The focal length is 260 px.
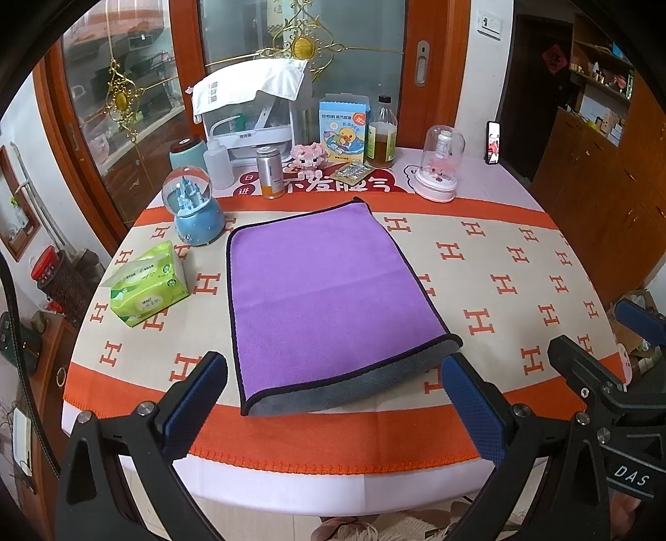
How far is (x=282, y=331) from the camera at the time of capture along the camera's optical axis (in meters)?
0.336

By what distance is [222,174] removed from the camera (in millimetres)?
550

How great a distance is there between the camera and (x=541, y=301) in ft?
1.183

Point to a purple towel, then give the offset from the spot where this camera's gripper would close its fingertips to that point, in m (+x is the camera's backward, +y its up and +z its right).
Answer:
[320,291], offset (-0.246, 0.021, -0.016)

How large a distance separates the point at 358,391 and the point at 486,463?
0.666ft

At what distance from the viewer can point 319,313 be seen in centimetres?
35.3

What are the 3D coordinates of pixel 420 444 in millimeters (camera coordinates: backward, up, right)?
(-245, -191, 105)

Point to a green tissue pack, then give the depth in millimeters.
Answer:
(145, 286), 314 millimeters

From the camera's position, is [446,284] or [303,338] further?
[446,284]

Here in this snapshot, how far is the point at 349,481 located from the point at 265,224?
435 mm

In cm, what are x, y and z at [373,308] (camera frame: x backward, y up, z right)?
(-35.9, -3.7, 5.9)

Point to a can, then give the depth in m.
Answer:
(269, 172), 0.487 m

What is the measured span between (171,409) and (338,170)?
0.624m

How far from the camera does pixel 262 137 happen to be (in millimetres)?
564

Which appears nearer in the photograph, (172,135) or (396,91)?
(396,91)

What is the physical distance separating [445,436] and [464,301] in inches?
8.27

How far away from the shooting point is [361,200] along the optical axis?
0.516 m

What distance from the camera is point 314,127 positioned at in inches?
26.57

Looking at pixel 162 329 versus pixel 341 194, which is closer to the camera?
pixel 162 329

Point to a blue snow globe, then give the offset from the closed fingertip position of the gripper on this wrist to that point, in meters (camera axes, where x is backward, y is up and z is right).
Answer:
(193, 212), offset (-0.265, 0.158, -0.244)

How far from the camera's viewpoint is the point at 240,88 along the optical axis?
1.460 feet

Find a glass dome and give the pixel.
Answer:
(438, 170)
